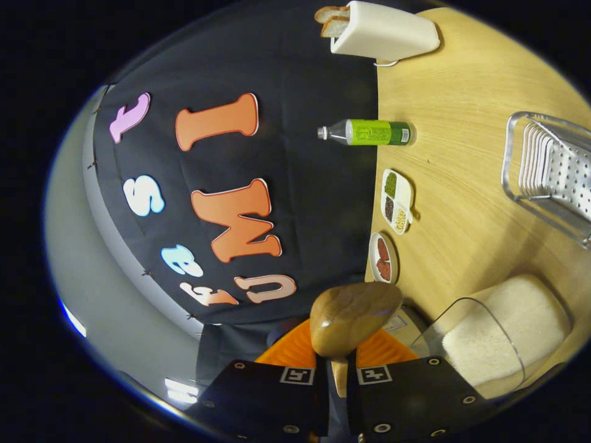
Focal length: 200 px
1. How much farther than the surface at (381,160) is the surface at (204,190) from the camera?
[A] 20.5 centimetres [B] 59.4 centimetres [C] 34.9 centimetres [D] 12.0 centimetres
D
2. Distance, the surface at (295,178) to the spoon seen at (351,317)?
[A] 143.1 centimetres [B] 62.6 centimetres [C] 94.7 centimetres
B
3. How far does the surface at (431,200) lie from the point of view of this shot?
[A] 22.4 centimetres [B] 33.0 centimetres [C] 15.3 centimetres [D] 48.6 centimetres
B
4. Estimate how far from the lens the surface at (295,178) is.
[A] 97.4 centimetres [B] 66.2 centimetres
B
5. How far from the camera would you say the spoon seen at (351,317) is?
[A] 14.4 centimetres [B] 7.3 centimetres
B
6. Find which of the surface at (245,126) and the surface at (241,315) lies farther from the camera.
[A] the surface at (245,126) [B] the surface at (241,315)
B
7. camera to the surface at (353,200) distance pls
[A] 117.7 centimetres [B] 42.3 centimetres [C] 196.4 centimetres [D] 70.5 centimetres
D
